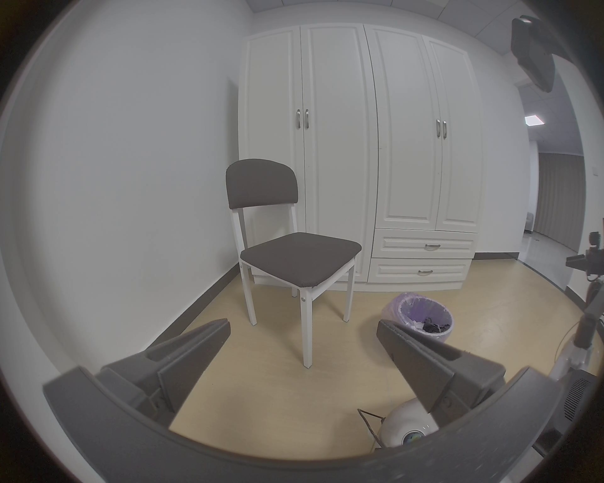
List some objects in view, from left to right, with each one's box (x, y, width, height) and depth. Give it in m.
1. gray chair: [226, 159, 136, 209]; 0.509 m
2. purple trash can: [382, 292, 72, 50]; 0.585 m

